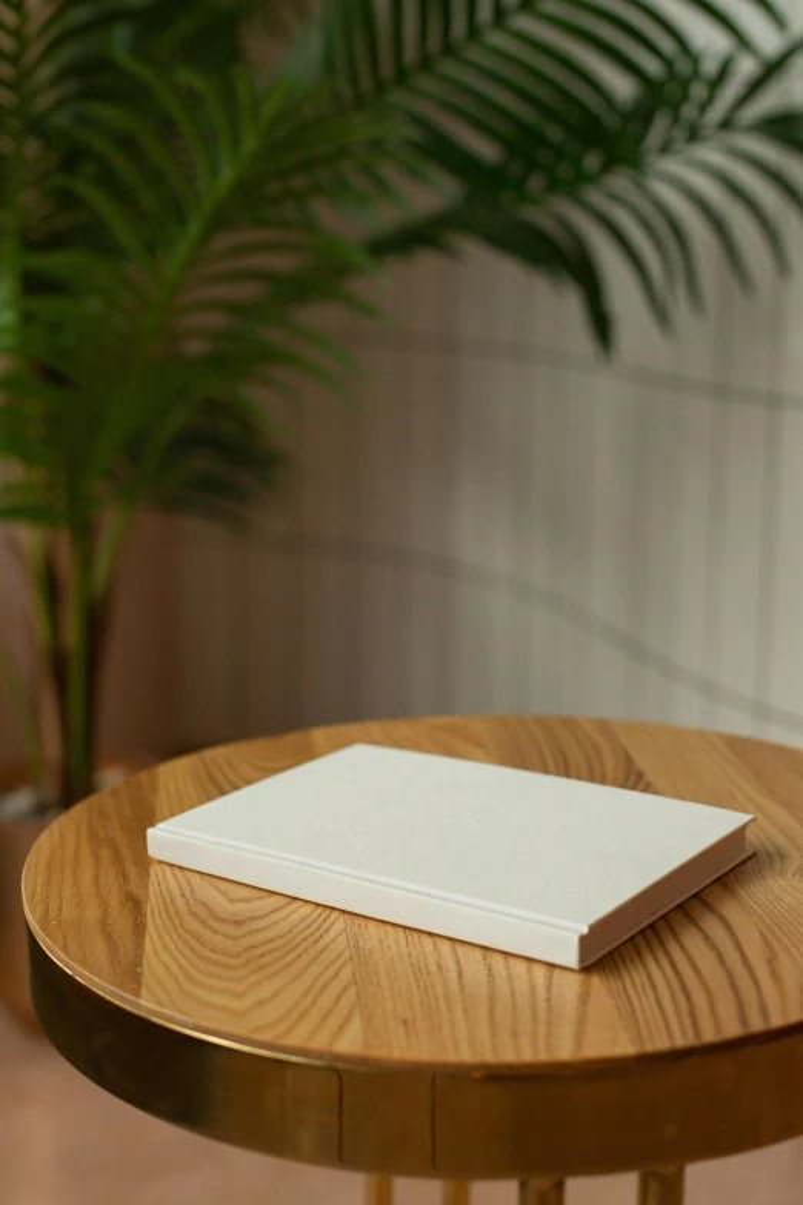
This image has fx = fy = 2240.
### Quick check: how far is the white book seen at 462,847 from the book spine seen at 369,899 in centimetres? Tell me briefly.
About 6.2cm apart.

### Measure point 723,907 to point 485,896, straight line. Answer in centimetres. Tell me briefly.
Looks like 11.7cm.

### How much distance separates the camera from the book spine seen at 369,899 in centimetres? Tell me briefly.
Somewhere near 100.4cm.

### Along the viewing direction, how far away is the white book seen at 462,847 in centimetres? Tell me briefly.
About 104.5cm from the camera.

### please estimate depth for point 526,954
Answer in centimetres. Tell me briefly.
Close to 96.0cm.

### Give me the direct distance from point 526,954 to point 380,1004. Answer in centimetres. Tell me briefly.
The distance is about 7.3cm.

